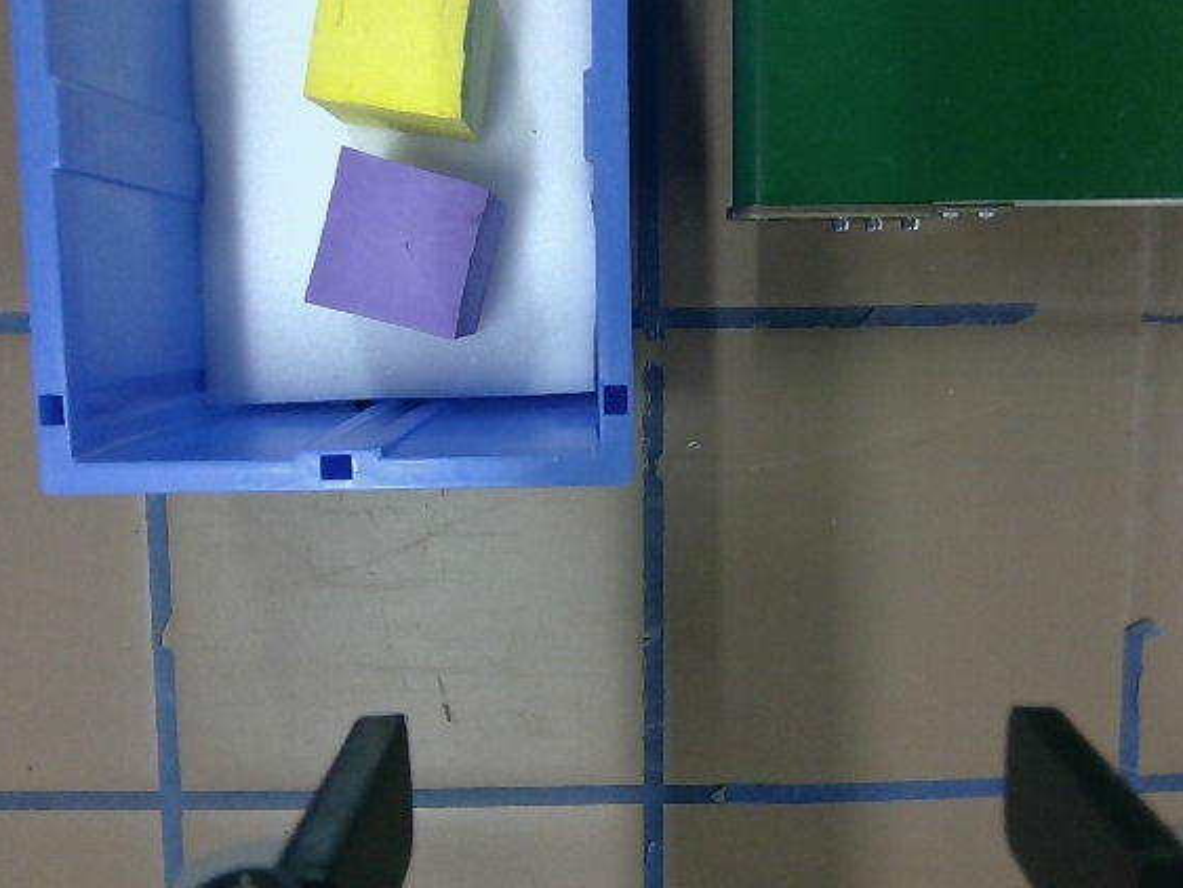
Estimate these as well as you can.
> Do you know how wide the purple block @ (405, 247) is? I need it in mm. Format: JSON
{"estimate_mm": 61}
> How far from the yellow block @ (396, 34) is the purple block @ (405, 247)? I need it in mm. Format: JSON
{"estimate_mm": 78}
